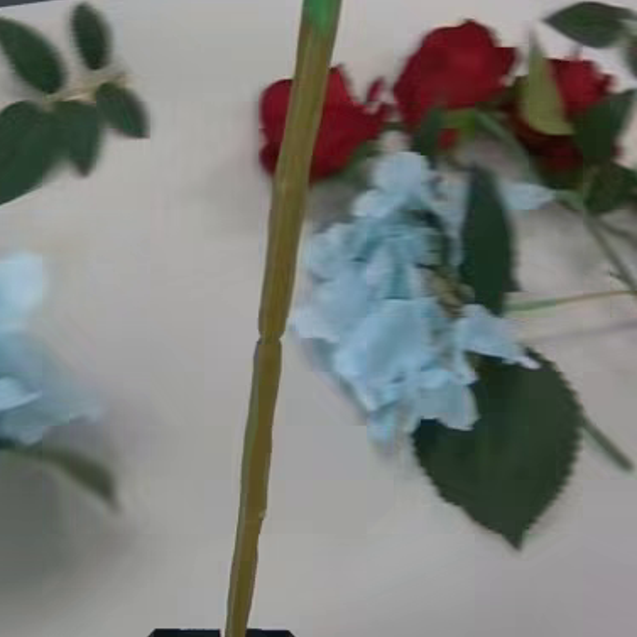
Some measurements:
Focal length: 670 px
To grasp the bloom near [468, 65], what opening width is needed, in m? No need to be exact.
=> roughly 0.08 m
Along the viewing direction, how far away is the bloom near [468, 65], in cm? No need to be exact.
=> That's 43 cm.
